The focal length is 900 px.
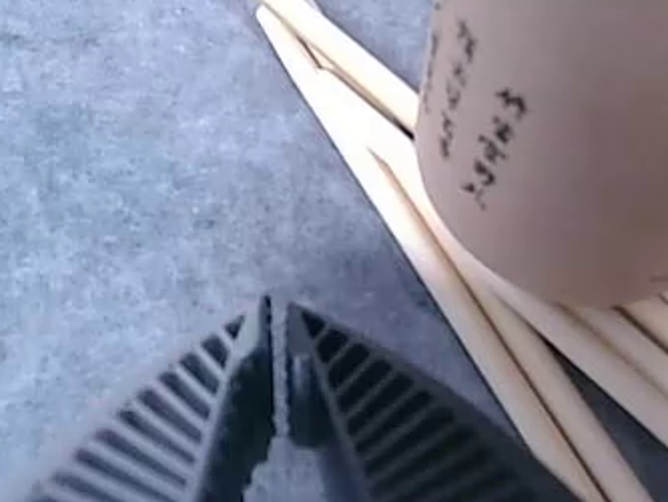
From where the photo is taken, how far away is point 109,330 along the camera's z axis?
0.515ft

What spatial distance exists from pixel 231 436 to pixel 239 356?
0.043ft

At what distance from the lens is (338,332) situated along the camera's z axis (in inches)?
4.77

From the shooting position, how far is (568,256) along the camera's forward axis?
115mm

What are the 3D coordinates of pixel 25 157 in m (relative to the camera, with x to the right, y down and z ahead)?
(-0.056, -0.017, 0.163)

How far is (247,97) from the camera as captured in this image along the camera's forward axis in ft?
0.538

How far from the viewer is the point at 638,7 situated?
64 millimetres

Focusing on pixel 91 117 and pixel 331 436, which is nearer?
pixel 331 436

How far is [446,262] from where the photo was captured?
15.2 cm

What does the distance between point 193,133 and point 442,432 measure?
8.4 centimetres

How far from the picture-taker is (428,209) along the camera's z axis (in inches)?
6.05

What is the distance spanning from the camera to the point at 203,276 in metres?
0.158

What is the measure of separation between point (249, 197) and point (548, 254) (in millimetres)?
62

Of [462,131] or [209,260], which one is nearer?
[462,131]

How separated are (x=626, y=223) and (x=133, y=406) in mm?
58

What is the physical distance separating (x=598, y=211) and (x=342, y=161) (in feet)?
0.232

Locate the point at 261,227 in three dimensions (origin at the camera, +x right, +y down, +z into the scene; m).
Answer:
(-0.013, -0.004, 0.160)

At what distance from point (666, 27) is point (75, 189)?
12.1 centimetres

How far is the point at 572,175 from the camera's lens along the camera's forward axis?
3.63 inches

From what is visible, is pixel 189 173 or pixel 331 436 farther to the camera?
pixel 189 173

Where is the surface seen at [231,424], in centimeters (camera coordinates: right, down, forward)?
(-1.1, 1.9, 10.3)
